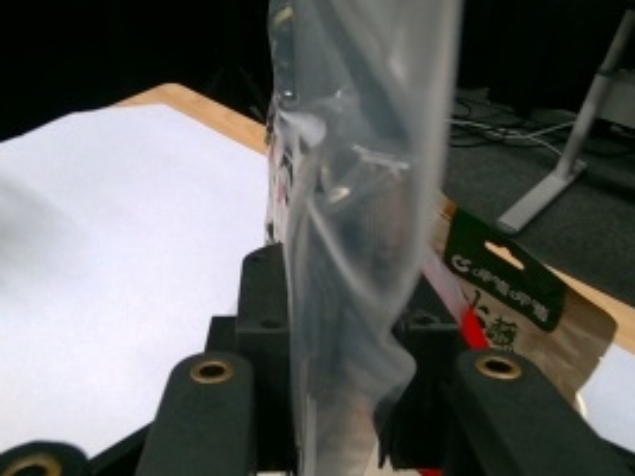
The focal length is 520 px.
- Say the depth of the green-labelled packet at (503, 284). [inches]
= 11.9
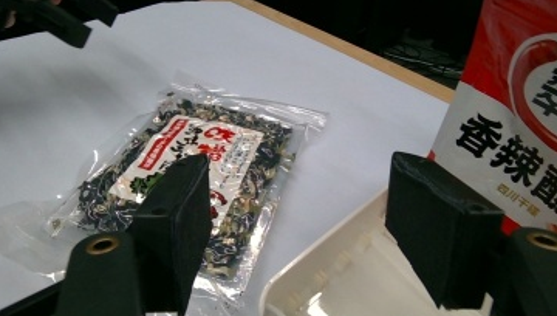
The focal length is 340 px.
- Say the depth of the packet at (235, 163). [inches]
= 12.2
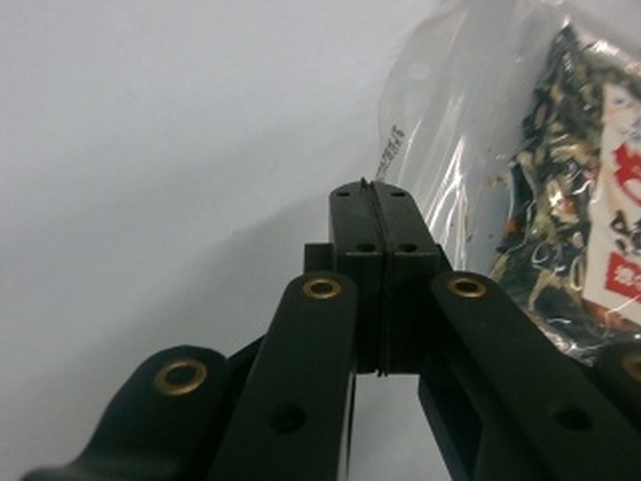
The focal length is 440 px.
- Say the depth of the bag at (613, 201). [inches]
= 5.4
